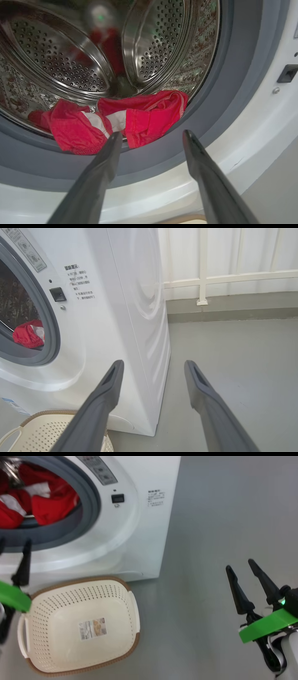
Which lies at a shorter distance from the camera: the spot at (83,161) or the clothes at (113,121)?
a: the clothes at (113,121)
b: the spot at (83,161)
b
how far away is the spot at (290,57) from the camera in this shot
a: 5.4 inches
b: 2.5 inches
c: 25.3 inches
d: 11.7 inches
a
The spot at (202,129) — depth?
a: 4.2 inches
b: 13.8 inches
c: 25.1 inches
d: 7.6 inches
d
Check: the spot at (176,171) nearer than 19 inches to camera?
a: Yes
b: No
a
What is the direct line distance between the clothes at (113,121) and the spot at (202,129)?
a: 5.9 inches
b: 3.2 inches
a
